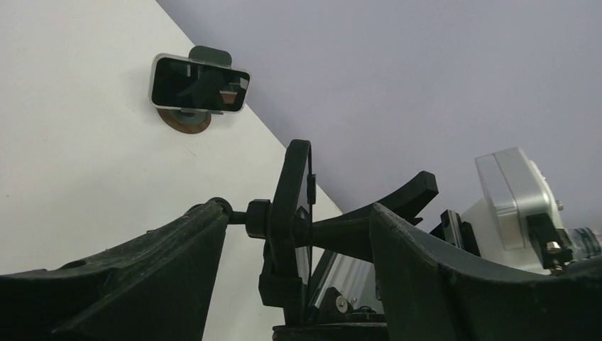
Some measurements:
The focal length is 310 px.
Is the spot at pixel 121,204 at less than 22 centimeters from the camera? No.
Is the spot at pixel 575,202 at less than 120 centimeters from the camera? Yes.
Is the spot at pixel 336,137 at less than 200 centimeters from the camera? Yes.
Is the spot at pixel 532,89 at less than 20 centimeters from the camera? No.
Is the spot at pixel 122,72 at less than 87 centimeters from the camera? Yes.
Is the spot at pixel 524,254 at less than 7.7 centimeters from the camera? No.
